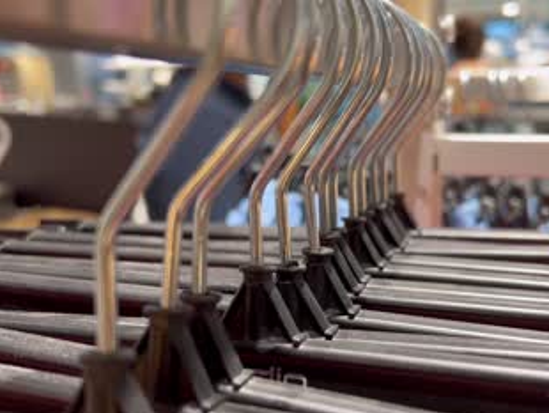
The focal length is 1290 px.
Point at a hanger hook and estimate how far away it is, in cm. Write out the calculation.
Position in the image: (413, 103)
Edge pixels: (379, 199), (433, 36)
Size in the image = √((433 − 379)² + (199 − 36)²) = 172 px
Physical size ≈ 9.5 cm
Depth = focal length × physical size / size in the image = 1290 × 9.5 / 172 = 71.2 cm
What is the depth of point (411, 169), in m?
0.902
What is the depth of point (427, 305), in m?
0.603
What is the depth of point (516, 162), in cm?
81.4
